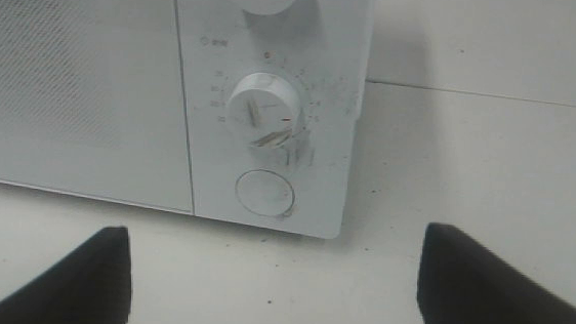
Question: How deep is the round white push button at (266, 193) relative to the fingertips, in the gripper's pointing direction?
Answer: 17.1 cm

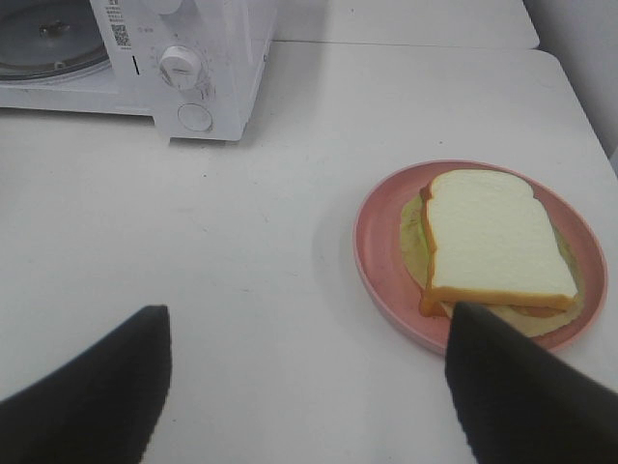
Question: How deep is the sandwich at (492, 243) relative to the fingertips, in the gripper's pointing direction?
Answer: 24.9 cm

